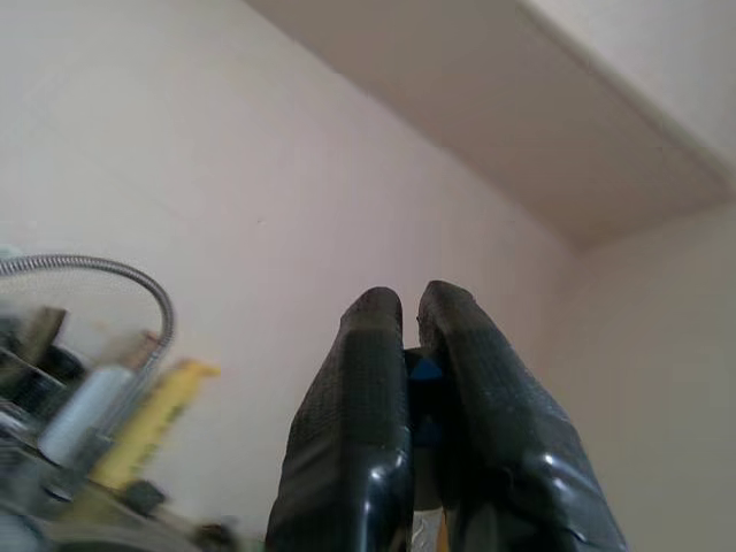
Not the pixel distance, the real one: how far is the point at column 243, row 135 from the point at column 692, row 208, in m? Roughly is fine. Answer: about 0.83 m
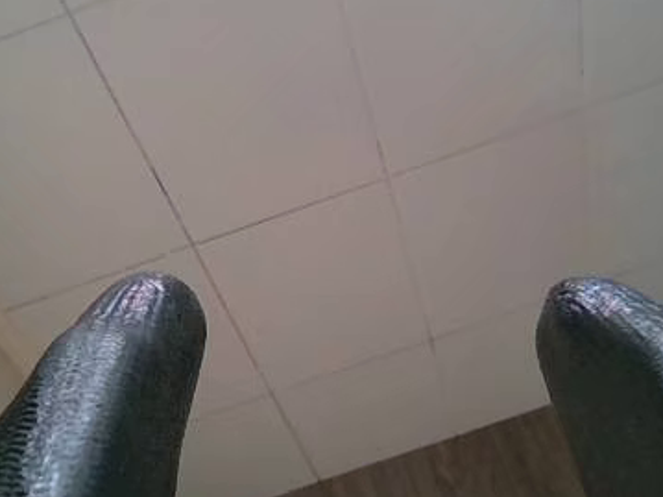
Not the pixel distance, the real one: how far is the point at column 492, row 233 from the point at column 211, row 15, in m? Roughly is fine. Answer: about 0.39 m
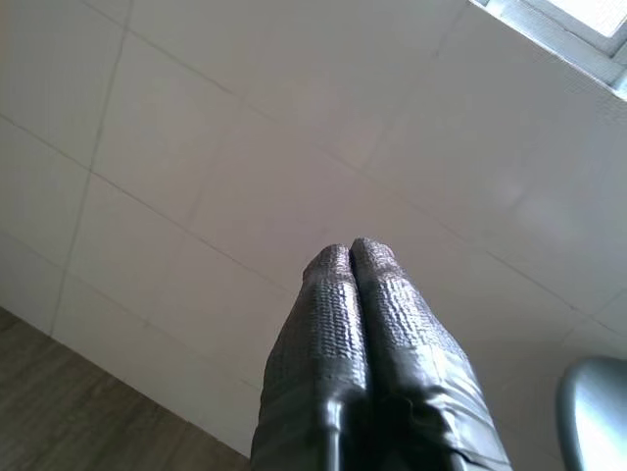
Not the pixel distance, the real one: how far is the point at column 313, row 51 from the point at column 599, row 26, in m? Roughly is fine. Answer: about 0.37 m
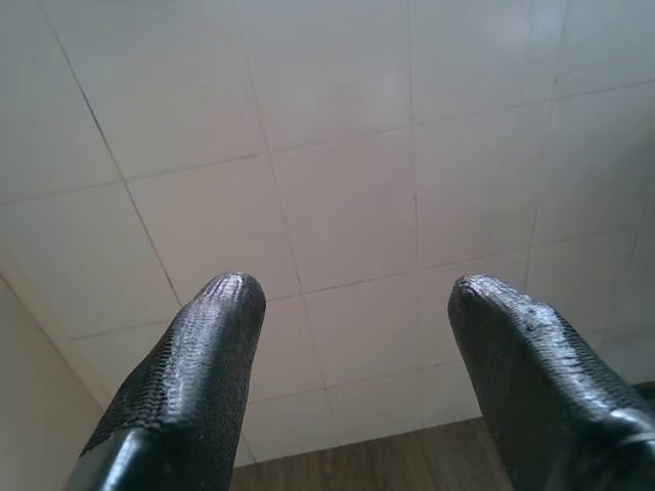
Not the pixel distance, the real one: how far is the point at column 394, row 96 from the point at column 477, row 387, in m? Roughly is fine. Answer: about 0.50 m
